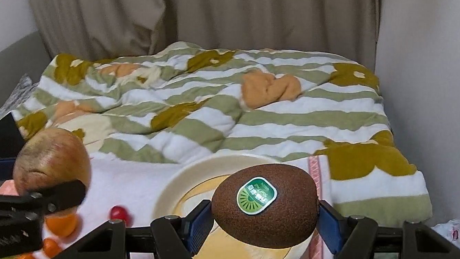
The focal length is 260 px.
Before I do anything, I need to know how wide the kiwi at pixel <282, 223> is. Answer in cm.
5.4 cm.

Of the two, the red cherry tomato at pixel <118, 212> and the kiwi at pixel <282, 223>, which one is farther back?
The red cherry tomato.

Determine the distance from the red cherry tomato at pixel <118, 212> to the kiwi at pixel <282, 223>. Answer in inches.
11.2 in.

